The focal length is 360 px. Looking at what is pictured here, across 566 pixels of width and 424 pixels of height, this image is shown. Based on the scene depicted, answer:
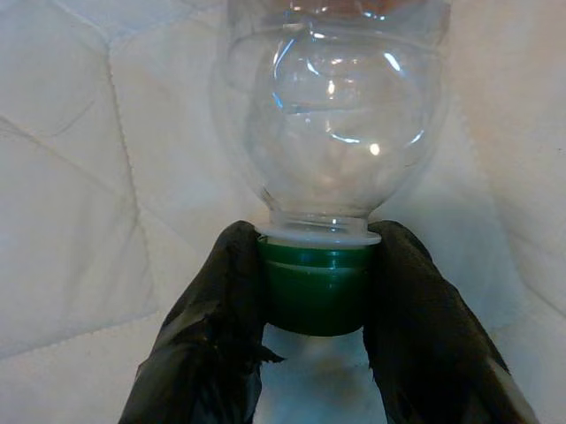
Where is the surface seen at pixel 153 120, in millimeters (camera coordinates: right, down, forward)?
(-40, -28, 112)

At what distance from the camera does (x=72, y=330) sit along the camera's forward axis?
103mm

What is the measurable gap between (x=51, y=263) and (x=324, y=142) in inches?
3.32

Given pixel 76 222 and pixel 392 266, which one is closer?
pixel 392 266

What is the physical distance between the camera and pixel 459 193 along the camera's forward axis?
10.3 centimetres

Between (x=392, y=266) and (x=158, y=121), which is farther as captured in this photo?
(x=158, y=121)

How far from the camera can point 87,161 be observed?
0.359 feet

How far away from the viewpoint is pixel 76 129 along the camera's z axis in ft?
0.361

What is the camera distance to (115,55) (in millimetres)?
113

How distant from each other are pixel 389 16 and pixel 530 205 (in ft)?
0.214

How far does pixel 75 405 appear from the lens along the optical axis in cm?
10.0

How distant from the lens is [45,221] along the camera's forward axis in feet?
0.343

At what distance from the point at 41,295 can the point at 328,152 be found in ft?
0.295

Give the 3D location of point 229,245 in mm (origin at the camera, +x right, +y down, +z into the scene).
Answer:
(-13, 8, 87)

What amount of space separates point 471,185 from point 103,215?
0.108m

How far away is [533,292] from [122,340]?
0.115 metres

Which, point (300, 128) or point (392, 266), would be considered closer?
point (392, 266)

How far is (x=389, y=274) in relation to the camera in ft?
0.246

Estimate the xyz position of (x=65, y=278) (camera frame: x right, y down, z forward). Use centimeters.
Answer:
(-6.2, 1.9, 10.3)

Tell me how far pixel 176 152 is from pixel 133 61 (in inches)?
1.28

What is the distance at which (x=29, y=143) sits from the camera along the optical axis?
107 mm
